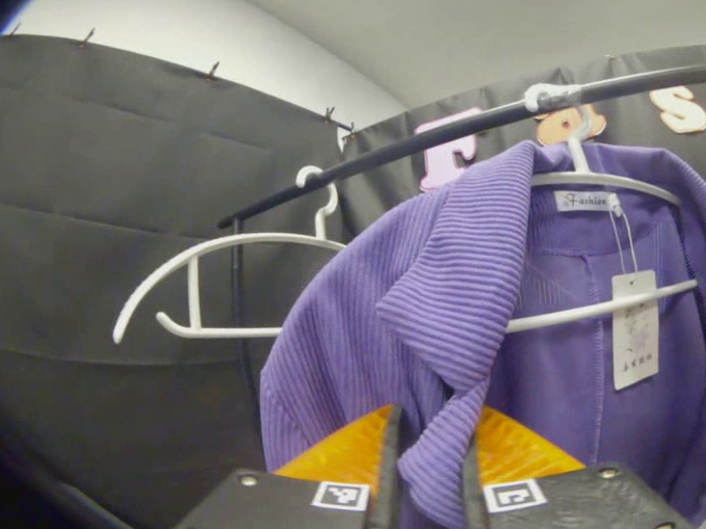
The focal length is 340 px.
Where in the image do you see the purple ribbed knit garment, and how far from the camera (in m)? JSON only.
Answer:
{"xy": [419, 313], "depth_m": 0.111}

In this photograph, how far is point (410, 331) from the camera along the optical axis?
11.0cm

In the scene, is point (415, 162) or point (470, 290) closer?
point (470, 290)

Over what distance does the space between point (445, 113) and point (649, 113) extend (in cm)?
74.0

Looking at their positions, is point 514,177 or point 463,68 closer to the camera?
point 514,177

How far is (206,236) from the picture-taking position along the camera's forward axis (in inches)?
36.49

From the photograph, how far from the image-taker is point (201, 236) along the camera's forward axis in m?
0.915

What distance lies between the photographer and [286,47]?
1842mm

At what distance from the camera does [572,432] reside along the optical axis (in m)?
0.133

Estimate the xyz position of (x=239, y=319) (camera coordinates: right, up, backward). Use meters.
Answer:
(-0.170, -0.094, -0.468)

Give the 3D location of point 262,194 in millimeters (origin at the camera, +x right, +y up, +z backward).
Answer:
(-320, 262, -1099)

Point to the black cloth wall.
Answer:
(97, 199)

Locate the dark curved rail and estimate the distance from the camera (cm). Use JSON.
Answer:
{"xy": [502, 121], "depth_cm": 22.4}

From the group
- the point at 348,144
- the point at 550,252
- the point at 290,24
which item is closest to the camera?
the point at 550,252

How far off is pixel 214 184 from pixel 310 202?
0.387 m

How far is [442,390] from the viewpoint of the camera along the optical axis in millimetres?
117

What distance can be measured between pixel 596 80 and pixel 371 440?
4.106ft

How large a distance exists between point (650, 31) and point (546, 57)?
1.031 m

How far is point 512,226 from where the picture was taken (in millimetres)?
110

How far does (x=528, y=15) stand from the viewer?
1496 mm

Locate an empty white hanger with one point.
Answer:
(210,287)
